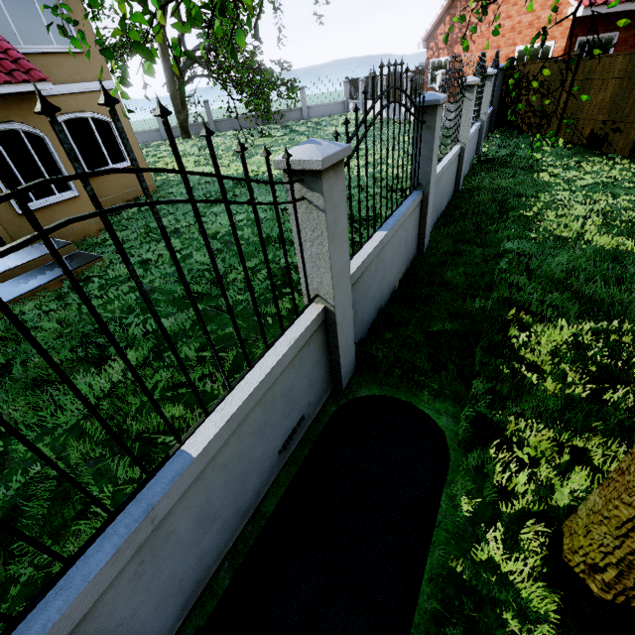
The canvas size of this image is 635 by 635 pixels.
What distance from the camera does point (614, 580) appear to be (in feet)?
5.75

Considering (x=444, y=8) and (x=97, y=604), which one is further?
(x=444, y=8)

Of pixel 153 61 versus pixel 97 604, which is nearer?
pixel 97 604

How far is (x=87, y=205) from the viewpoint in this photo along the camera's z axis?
8.23 meters

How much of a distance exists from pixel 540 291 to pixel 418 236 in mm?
2251

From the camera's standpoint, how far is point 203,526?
2.20 metres

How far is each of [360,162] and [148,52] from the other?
35.2 feet

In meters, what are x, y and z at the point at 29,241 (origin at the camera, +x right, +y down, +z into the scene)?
(-0.98, -0.26, 1.08)

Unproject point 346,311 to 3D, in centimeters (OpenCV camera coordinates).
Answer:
(31, -7, 332)

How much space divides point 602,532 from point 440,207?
22.4 feet

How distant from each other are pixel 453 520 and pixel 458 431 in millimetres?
859

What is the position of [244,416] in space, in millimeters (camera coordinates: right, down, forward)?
(-529, 716, 2303)

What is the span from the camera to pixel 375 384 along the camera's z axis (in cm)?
378

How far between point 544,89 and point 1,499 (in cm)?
1655

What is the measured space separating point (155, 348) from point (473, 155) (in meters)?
11.4

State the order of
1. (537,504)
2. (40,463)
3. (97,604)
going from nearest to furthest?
(97,604)
(537,504)
(40,463)

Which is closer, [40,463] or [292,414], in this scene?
[292,414]

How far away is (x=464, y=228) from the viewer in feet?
22.1

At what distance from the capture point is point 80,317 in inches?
213

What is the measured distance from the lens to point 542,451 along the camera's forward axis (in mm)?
2768

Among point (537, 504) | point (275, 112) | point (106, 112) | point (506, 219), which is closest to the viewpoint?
point (537, 504)

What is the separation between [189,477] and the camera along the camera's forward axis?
1.93 m

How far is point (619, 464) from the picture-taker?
5.77 feet
